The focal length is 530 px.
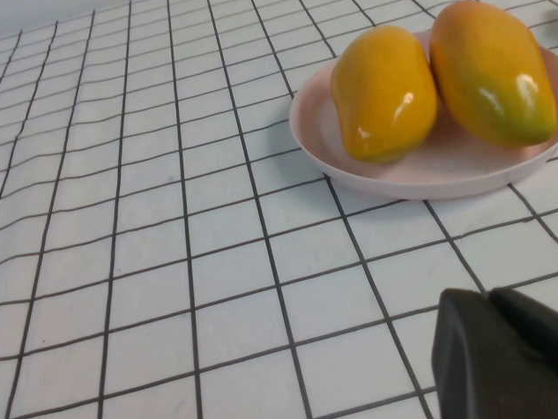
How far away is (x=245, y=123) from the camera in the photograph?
424 mm

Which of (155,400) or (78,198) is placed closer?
(155,400)

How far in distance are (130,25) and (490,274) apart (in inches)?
20.57

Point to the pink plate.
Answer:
(409, 178)

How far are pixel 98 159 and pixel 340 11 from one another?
0.284m

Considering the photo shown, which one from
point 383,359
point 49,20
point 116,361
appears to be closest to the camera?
point 383,359

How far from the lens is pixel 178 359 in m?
0.270

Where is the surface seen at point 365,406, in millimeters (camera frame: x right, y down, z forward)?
(37, 86, 232)

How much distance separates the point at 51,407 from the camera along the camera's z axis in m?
0.264

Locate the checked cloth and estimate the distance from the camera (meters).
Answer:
(172, 262), 0.323 meters

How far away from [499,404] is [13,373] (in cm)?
28.2

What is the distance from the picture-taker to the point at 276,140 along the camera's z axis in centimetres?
39.6

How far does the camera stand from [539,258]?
0.270 m

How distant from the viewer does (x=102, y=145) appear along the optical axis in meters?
0.443

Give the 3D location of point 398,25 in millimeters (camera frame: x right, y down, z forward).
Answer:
(109, -169, 494)

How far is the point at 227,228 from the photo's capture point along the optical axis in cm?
33.5

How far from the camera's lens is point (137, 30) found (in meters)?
0.617

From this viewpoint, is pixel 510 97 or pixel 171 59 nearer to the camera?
pixel 510 97

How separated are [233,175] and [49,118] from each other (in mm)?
225
